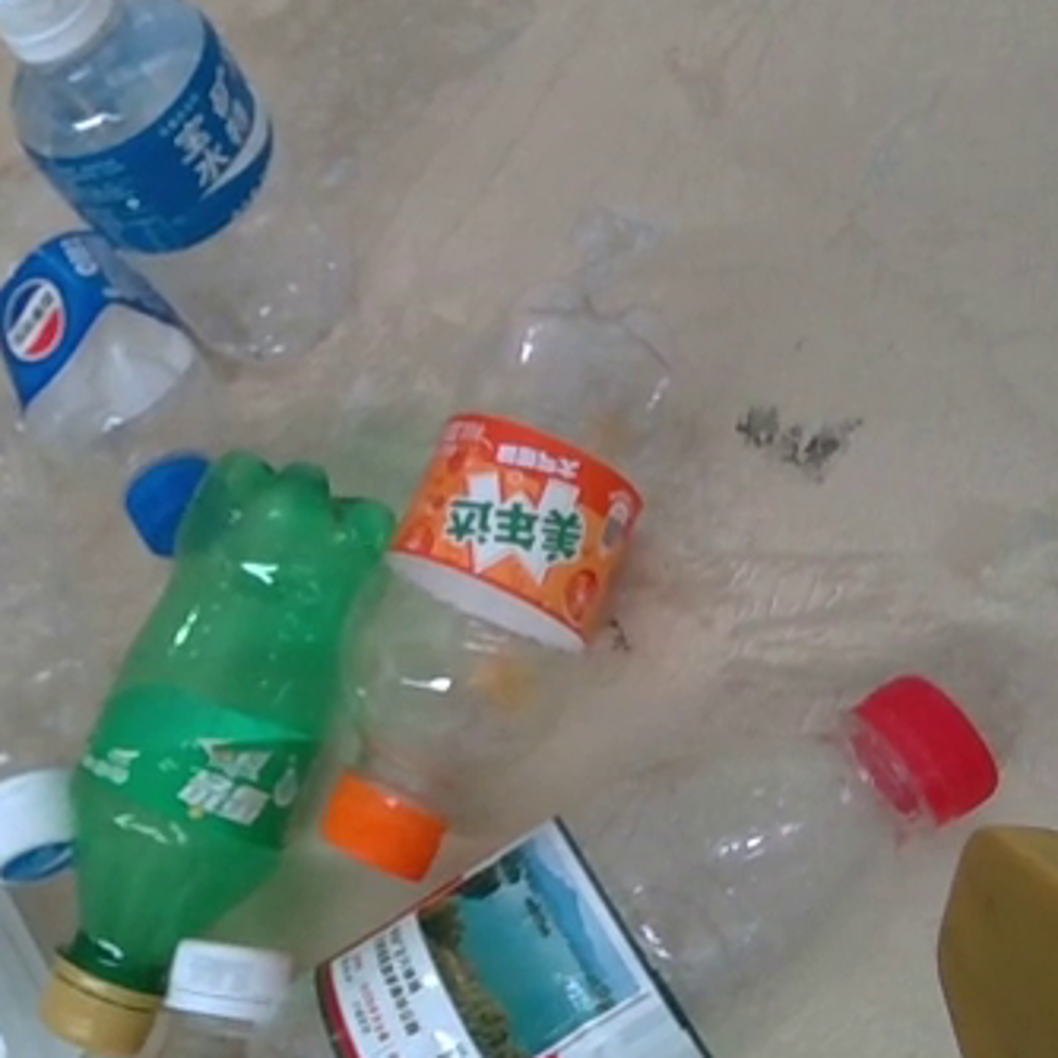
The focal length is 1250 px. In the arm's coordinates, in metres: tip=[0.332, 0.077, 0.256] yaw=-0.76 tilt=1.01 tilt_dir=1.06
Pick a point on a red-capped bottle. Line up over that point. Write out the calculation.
Red-capped bottle: pixel (635, 932)
Where the gripper would land: (763, 1038)
Offset right in the image: about -0.016 m
Offset up in the image: about 0.017 m
Image right, in the arm's axes = (cos(yaw), sin(yaw)) = (cos(-0.76), sin(-0.76)) = (0.725, -0.689)
Image up, in the arm's axes = (-sin(yaw), cos(yaw)) = (0.689, 0.725)
Move = offset right * image right + offset up * image up = -0.016 * (0.725, -0.689) + 0.017 * (0.689, 0.725) = (0.000, 0.023) m
New position = tip + move = (0.332, 0.077) + (0.000, 0.023) = (0.332, 0.100) m
Distance to move = sqrt(0.000^2 + 0.023^2) = 0.023 m
Already lined up (within 0.02 m)? 0.023 >= 0.02, so no
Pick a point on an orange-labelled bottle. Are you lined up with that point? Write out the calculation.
Orange-labelled bottle: pixel (514, 530)
Where the gripper would land: (763, 1038)
Offset right in the image: about -0.038 m
Offset up in the image: about 0.111 m
Image right, in the arm's axes = (cos(yaw), sin(yaw)) = (cos(-0.76), sin(-0.76)) = (0.725, -0.689)
Image up, in the arm's axes = (-sin(yaw), cos(yaw)) = (0.689, 0.725)
Move = offset right * image right + offset up * image up = -0.038 * (0.725, -0.689) + 0.111 * (0.689, 0.725) = (0.049, 0.107) m
New position = tip + move = (0.332, 0.077) + (0.049, 0.107) = (0.381, 0.184) m
Distance to move = sqrt(0.049^2 + 0.107^2) = 0.118 m
Lined up (within 0.02 m)? 0.118 >= 0.02, so no
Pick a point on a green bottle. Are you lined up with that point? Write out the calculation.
Green bottle: pixel (216, 730)
Where the gripper would land: (763, 1038)
Offset right in the image: about -0.121 m
Offset up in the image: about 0.071 m
Image right, in the arm's axes = (cos(yaw), sin(yaw)) = (cos(-0.76), sin(-0.76)) = (0.725, -0.689)
Image up, in the arm's axes = (-sin(yaw), cos(yaw)) = (0.689, 0.725)
Move = offset right * image right + offset up * image up = -0.121 * (0.725, -0.689) + 0.071 * (0.689, 0.725) = (-0.039, 0.135) m
New position = tip + move = (0.332, 0.077) + (-0.039, 0.135) = (0.293, 0.212) m
Distance to move = sqrt((-0.039)^2 + 0.135^2) = 0.141 m
Lined up (within 0.02 m)? 0.141 >= 0.02, so no
